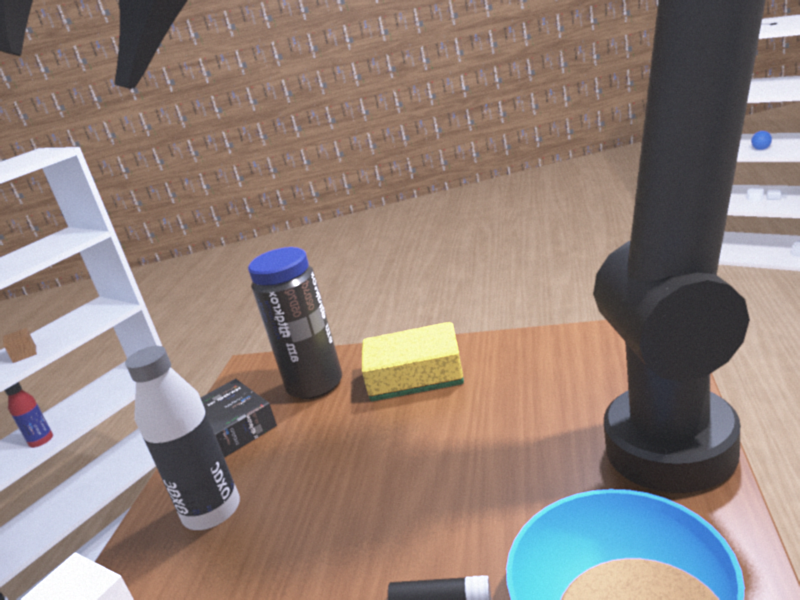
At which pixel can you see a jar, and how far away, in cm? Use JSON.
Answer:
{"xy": [295, 322], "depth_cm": 65.3}

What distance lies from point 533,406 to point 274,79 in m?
2.87

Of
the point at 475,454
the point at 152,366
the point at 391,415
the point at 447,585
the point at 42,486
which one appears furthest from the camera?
the point at 42,486

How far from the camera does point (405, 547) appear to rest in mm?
500

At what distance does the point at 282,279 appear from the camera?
63.6cm

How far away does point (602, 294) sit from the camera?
1.610 feet

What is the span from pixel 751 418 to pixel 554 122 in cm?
219.4

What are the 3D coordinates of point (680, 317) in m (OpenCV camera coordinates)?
(0.175, 0.011, 0.432)

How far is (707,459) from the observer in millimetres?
475

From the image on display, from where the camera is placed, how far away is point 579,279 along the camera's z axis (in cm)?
238.2

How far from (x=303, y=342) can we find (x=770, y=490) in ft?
3.88

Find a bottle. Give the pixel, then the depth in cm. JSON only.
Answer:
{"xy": [181, 441], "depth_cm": 52.3}

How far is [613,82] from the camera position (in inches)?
134.99

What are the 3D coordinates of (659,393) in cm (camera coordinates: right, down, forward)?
(17.9, 6.4, 47.7)

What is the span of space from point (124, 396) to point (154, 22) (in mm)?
1302

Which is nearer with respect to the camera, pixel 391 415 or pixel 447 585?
pixel 447 585

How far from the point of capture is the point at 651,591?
27.7cm

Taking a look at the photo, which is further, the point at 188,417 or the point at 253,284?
the point at 253,284

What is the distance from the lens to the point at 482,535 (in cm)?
49.5
